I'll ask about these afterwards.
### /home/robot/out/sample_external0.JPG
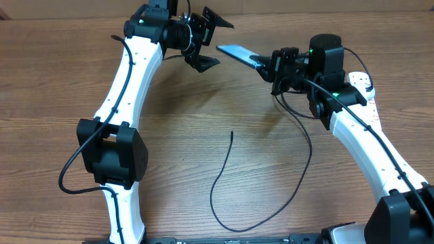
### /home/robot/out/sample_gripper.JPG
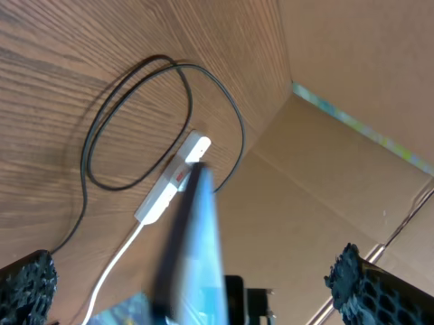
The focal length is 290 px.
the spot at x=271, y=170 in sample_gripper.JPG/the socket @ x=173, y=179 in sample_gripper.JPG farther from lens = The spot at x=271, y=170 in sample_gripper.JPG
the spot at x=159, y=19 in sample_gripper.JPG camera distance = 0.315 m
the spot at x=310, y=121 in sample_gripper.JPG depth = 0.866 m
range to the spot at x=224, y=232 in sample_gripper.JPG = 0.898 m
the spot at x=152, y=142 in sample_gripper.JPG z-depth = 0.454 m
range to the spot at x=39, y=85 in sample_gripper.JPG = 0.249 m
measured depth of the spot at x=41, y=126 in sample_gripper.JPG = 0.277 m
